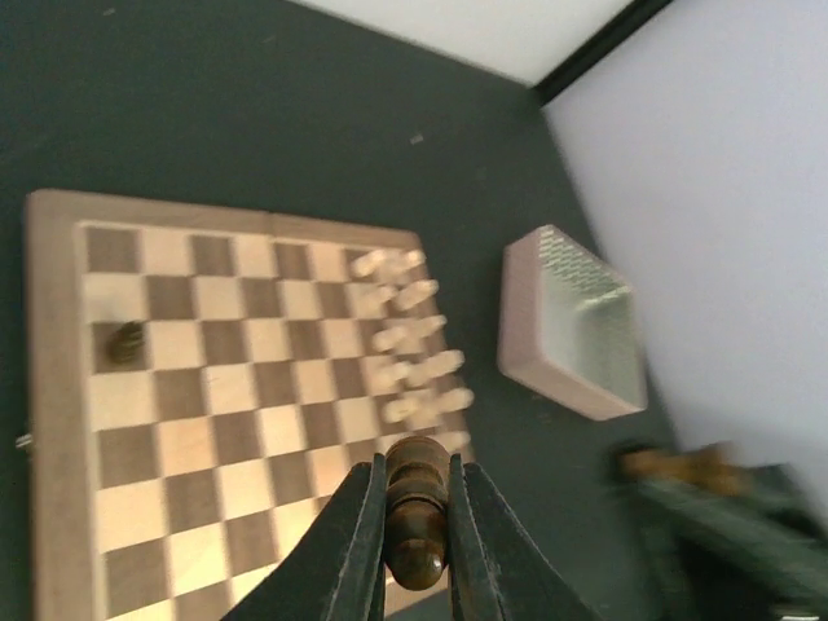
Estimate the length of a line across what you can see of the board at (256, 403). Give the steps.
Actual span ≈ 22.1 cm
Edge pixels: (33, 408), (391, 400)
Apparent span = √((391 − 33)² + (408 − 400)²) = 358 px
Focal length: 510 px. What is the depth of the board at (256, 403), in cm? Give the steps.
Depth = focal length × actual span ÷ apparent span = 510 × 22.1 ÷ 358 = 31.5 cm
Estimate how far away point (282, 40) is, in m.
0.497
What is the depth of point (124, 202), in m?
0.319
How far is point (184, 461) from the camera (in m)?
0.288
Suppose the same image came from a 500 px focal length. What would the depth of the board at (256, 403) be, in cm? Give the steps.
Depth = focal length × actual span ÷ apparent span = 500 × 22.1 ÷ 358 = 30.9 cm
